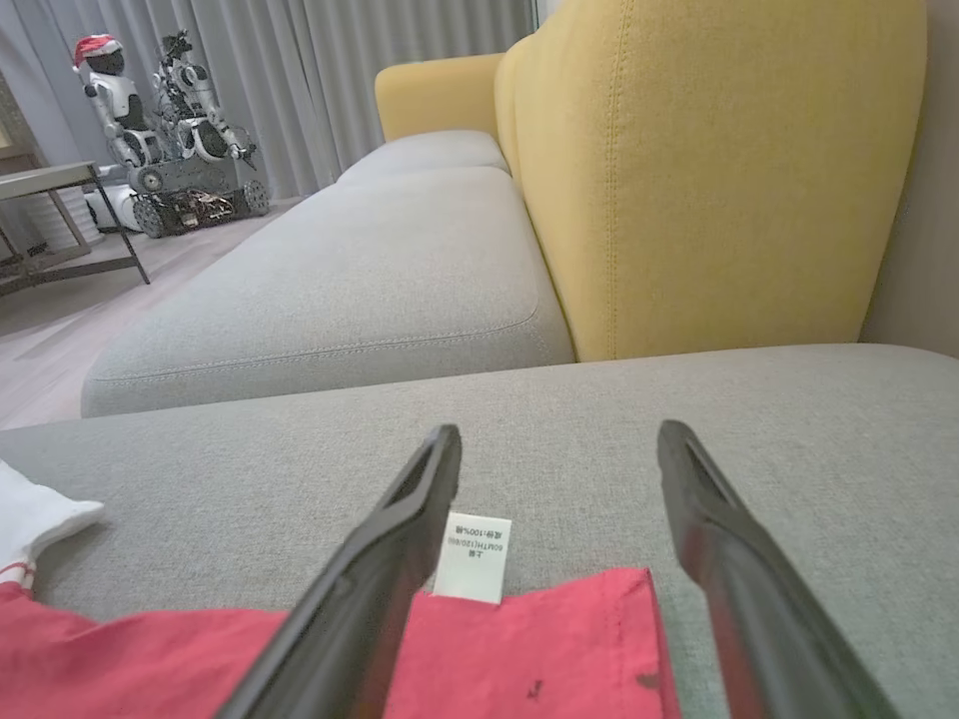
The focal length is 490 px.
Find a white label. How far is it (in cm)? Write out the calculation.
Pixel: (475, 557)
Endpoints: (464, 598), (476, 515)
Span in pixels = √((476 − 464)² + (598 − 515)²) = 84 px
Physical span ≈ 3.2 cm
Distance from the camera = focal length × physical span / span in pixels = 490 × 3.2 / 84 = 18.7 cm
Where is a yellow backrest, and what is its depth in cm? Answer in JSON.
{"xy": [710, 171], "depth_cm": 41.3}
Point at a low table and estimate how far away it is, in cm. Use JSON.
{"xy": [3, 190], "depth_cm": 147.2}
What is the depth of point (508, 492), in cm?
24.9
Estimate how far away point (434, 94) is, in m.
2.403
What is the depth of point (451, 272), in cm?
61.9
